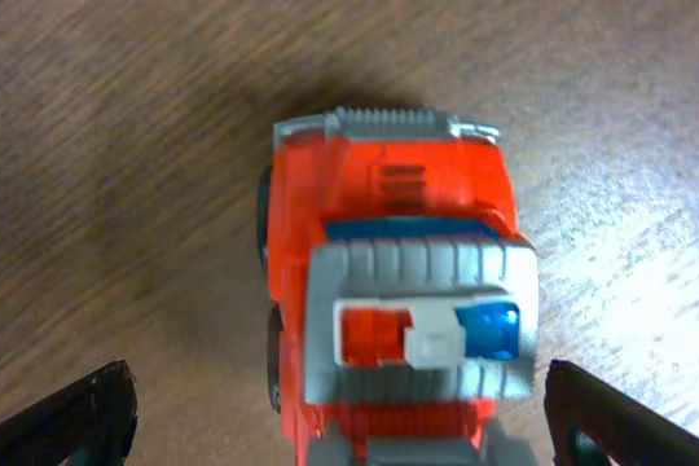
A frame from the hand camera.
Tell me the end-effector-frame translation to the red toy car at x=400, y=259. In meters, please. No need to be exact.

right 0.01 m, up 0.04 m and back 0.01 m

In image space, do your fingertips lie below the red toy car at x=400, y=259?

yes

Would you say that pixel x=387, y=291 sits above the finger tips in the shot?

yes

